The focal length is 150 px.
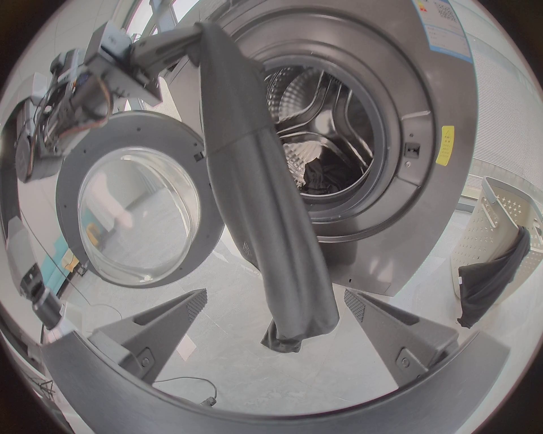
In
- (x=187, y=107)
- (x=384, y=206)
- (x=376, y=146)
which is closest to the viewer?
(x=376, y=146)

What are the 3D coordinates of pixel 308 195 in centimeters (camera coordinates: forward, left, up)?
(38.7, -9.8, 5.8)

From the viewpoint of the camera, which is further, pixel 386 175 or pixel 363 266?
pixel 363 266

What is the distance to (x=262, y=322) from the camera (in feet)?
1.457

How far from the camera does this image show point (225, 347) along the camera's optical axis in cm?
39.4

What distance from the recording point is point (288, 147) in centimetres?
55.9

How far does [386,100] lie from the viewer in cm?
12.4

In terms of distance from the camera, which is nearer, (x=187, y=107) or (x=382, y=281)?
(x=187, y=107)

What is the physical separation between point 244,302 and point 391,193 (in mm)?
579

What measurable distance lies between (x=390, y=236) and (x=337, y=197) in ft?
0.461

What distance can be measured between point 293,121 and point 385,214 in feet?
1.428

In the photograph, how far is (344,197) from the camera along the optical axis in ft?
0.981

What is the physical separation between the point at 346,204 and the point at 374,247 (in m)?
0.124

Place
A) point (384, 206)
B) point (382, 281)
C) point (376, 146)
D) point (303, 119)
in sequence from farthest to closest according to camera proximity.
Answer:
point (303, 119), point (382, 281), point (384, 206), point (376, 146)

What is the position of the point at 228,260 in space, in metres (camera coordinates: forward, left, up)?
(0.708, 0.220, -0.224)

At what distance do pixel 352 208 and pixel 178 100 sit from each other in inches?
18.86

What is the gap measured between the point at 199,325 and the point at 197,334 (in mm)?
40

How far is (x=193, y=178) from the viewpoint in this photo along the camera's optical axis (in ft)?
1.021

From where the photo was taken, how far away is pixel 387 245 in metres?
0.254

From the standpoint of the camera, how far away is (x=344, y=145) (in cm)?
43.1

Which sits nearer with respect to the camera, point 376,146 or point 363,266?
point 376,146

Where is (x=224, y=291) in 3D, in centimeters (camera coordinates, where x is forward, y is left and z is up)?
(57.8, 20.6, -32.3)

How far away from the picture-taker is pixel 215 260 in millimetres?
730
